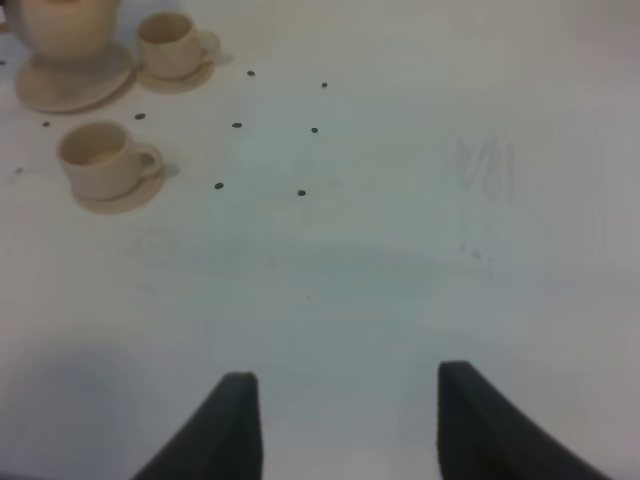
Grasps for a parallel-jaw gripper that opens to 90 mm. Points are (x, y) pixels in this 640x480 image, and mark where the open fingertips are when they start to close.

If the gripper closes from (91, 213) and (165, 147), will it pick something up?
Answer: Yes

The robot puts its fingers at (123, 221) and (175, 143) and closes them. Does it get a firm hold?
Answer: No

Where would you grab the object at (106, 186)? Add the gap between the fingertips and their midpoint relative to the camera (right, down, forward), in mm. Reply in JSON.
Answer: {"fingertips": [[58, 176], [173, 162]], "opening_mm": 84, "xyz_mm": [-153, -54, 458]}

